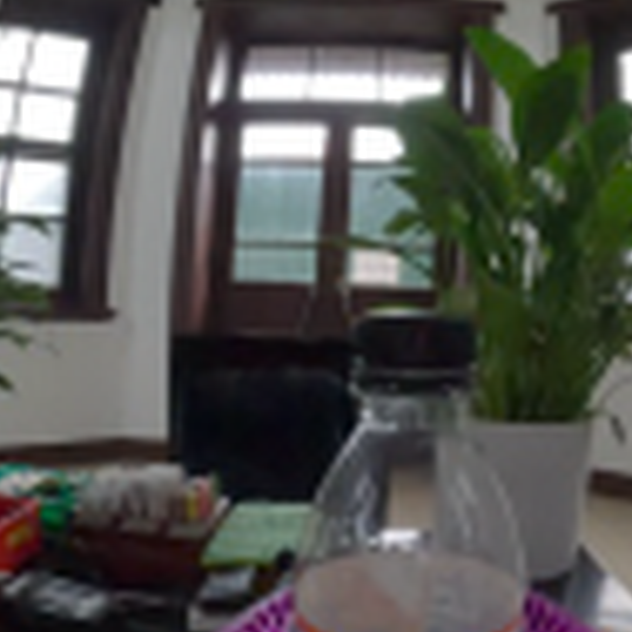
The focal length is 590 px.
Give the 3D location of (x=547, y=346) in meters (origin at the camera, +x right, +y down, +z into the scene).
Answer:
(0.227, 0.028, 0.546)

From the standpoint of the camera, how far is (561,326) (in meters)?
0.54

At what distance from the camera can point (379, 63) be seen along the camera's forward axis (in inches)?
149.14

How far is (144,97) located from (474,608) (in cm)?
397.7

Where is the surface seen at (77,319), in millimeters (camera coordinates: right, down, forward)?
(-1454, 2, 3357)

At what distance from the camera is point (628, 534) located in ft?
7.42

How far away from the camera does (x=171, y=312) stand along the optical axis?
353.2 cm

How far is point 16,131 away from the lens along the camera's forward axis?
10.719ft

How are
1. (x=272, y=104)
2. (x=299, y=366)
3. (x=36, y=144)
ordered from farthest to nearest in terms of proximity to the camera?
(x=272, y=104), (x=36, y=144), (x=299, y=366)

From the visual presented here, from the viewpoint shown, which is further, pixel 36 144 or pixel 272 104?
pixel 272 104

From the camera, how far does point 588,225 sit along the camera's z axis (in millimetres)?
521

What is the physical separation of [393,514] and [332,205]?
3750 mm

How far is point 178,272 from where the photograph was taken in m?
3.51

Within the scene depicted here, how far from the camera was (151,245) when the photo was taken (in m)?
3.56

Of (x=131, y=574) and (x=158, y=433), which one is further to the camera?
(x=158, y=433)

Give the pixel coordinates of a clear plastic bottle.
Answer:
[406, 615]

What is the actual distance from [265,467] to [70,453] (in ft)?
9.07

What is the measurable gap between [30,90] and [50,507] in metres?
3.59
